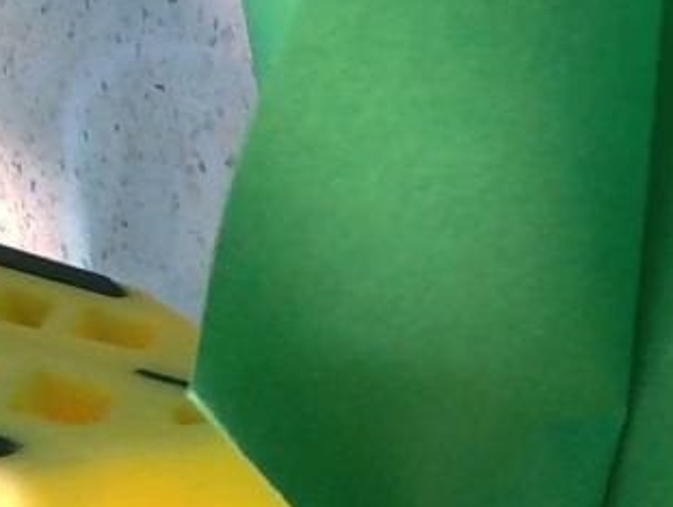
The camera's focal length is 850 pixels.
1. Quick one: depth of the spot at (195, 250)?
Its depth is about 149 mm.
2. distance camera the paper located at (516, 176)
Approximately 74 mm.
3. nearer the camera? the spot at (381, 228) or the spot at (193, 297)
Going with the spot at (381, 228).
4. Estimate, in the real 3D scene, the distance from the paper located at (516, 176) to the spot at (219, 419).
39 mm or so.
